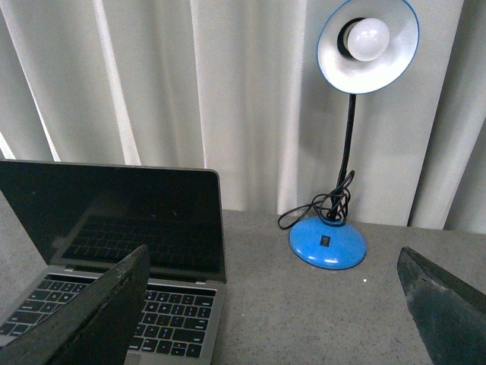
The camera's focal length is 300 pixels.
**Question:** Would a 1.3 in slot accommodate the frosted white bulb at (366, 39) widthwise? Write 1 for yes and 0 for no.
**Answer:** 0

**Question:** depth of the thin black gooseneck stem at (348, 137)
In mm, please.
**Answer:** Roughly 499 mm.

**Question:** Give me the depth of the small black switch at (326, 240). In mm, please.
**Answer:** Roughly 527 mm from the viewpoint.

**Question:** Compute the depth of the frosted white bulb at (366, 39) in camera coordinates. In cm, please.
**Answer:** The frosted white bulb at (366, 39) sits about 36.0 cm away.

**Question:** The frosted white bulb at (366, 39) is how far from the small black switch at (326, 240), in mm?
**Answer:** About 319 mm apart.

